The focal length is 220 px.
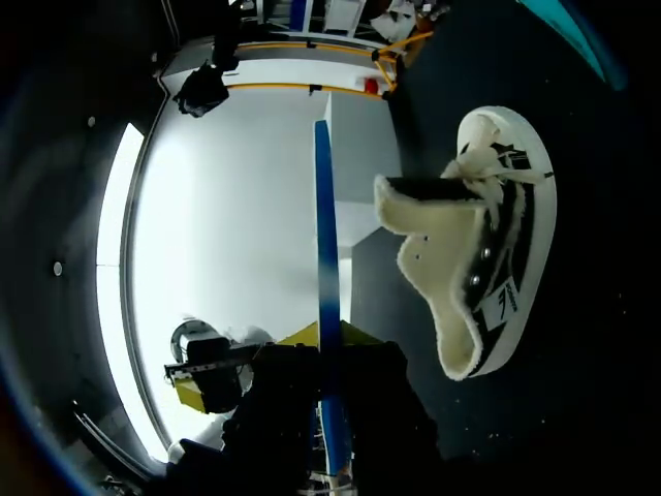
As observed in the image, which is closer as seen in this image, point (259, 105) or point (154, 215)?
point (154, 215)

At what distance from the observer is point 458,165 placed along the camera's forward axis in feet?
0.408

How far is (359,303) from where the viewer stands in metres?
0.642

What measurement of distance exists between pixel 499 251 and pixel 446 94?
10.14 inches

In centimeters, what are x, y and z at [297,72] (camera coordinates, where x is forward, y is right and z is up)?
(167.0, -34.0, 173.8)

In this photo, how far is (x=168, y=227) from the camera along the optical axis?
139.8 cm

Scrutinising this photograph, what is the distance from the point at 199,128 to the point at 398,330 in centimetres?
220.1

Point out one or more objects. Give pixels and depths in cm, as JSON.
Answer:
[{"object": "insole", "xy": [322, 259], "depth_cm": 9.0}, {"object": "shoe", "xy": [485, 259], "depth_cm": 11.3}]

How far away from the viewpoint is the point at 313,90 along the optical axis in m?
1.149

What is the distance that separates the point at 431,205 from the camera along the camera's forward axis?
4.32 inches

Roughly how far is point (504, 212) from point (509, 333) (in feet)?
0.321

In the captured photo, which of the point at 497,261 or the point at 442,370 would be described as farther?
the point at 442,370

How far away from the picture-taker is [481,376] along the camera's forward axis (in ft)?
0.541

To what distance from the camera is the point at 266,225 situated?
5.131 ft

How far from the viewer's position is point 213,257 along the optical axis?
4.761ft

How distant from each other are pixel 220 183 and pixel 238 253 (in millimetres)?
591

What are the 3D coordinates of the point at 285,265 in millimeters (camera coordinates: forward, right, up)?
(1553, -334, -139)

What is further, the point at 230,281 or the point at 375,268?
the point at 230,281
